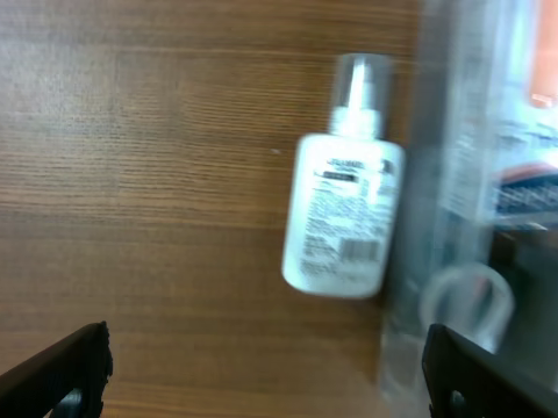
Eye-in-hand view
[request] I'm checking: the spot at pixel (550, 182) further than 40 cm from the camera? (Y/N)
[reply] N.
